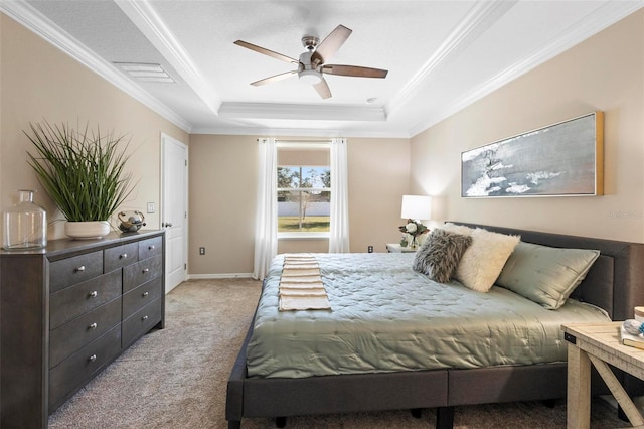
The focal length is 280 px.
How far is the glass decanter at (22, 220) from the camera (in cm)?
168.4
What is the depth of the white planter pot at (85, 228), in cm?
201.0
